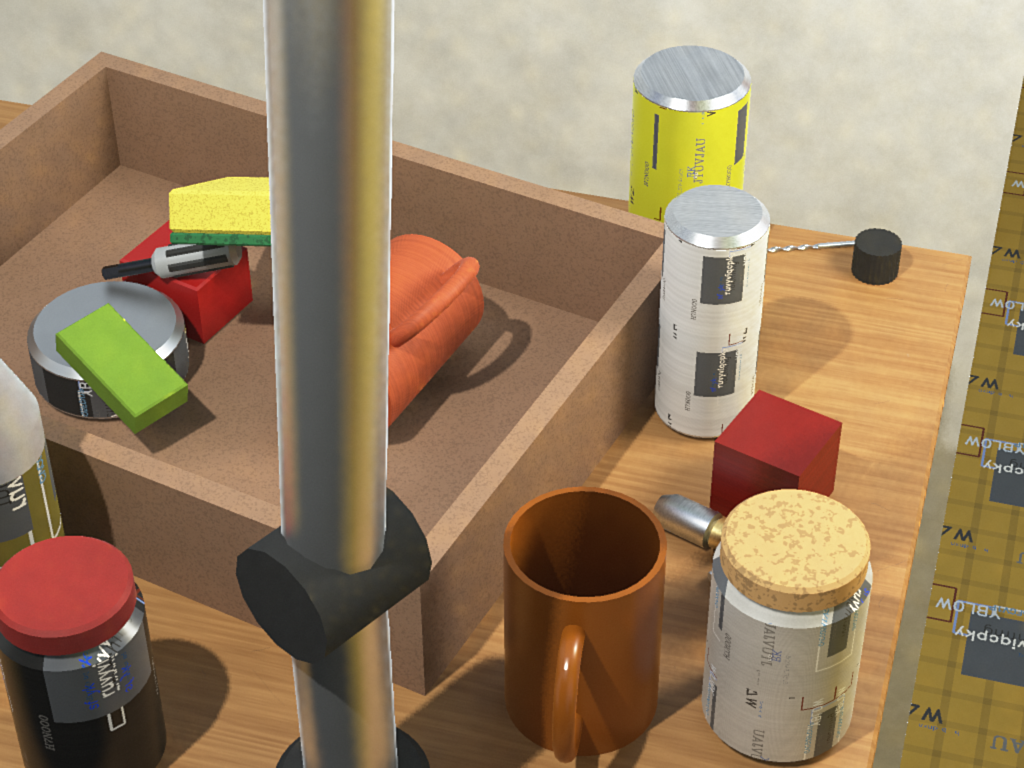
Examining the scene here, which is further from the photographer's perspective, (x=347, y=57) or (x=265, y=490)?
(x=265, y=490)

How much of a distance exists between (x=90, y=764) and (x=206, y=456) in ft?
0.765

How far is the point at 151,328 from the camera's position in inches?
45.01

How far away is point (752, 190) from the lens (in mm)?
1633

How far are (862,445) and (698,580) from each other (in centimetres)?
13.7

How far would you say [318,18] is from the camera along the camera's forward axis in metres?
0.631

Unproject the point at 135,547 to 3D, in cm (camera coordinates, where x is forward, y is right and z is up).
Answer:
(103.8, -18.6, -8.1)

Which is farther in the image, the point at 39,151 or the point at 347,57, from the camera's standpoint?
the point at 39,151

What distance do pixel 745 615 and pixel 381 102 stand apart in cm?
33.6

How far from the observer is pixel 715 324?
3.524ft

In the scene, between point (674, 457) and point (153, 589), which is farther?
point (674, 457)

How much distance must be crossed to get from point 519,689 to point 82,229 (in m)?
0.471

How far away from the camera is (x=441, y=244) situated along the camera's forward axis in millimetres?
1147

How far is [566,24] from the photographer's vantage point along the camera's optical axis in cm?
158.4

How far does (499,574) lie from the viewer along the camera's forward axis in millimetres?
1033

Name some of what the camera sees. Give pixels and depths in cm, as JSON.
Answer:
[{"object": "block", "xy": [773, 452], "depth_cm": 105.1}]

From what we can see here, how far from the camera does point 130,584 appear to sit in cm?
89.5

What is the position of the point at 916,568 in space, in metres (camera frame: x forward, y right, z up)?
(1.837, 0.353, -0.161)
